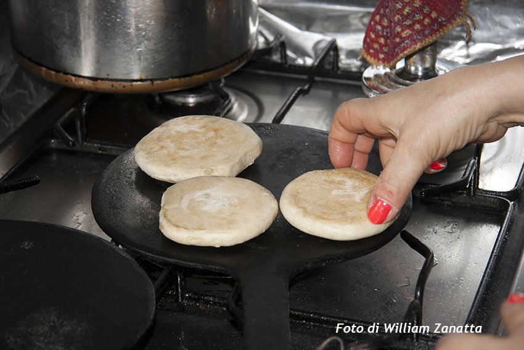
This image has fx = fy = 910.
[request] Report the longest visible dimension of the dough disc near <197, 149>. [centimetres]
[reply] 9.8 centimetres end to end.
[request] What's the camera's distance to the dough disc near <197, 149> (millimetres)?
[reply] About 702 millimetres.
